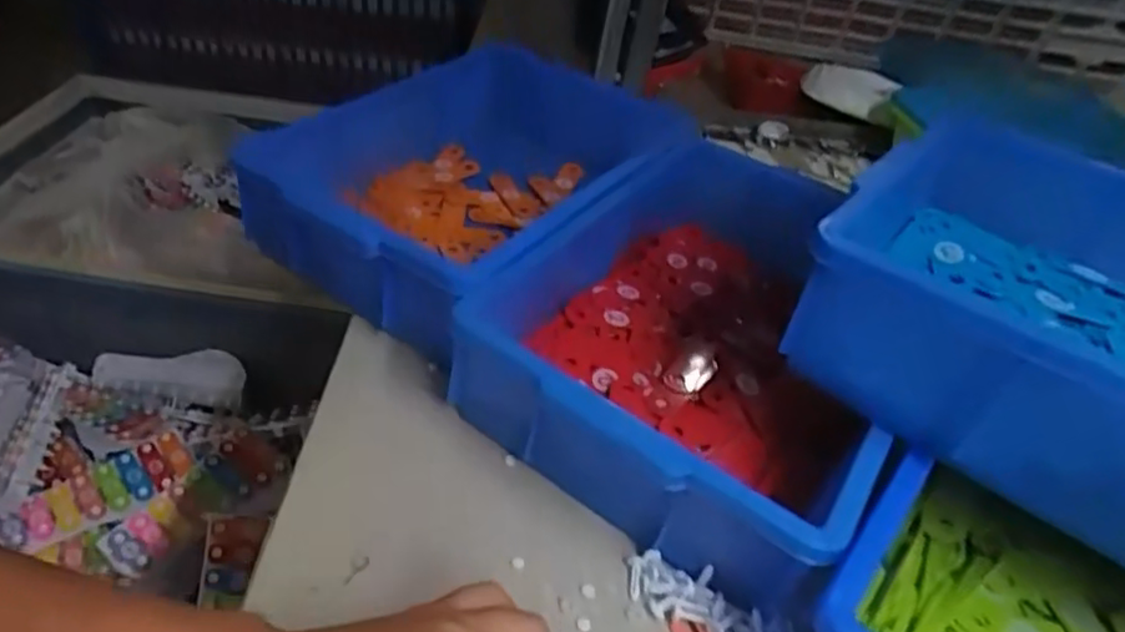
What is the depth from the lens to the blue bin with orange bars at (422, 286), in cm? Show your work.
Edge pixels: (234, 166), (696, 131)
Physical size across the view ≈ 40.6 cm
Size in the image = sqrt((696 - 234)^2 + (166 - 131)^2) = 463 px
Focal length ≈ 740 px
Distance = focal length * physical size / size in the image = 740 * 40.6 / 463 = 64.9 cm
